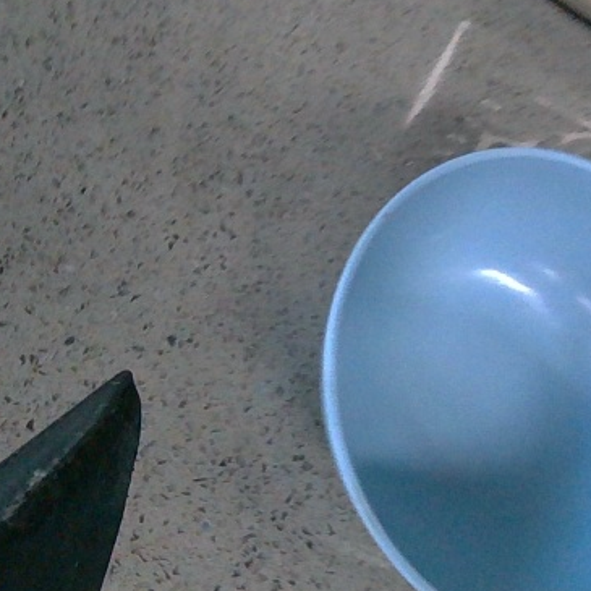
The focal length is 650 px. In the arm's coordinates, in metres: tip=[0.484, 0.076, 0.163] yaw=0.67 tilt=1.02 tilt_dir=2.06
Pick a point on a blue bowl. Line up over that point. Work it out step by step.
Blue bowl: pixel (528, 308)
Spot straight below the gripper: (259, 489)
Offset right in the picture ≈ 0.089 m
Offset up in the picture ≈ 0.064 m
Picture right, in the arm's axes = (cos(yaw), sin(yaw)) = (cos(0.67), sin(0.67)) = (0.784, 0.621)
Picture up, in the arm's axes = (-sin(yaw), cos(yaw)) = (-0.621, 0.784)
Move = offset right * picture right + offset up * picture up = 0.089 * (0.784, 0.621) + 0.064 * (-0.621, 0.784) = (0.030, 0.105) m
New position = tip + move = (0.484, 0.076) + (0.030, 0.105) = (0.514, 0.181) m
Distance to move = sqrt(0.030^2 + 0.105^2) = 0.109 m
Lined up already (within 0.02 m)? 0.109 >= 0.02, so no
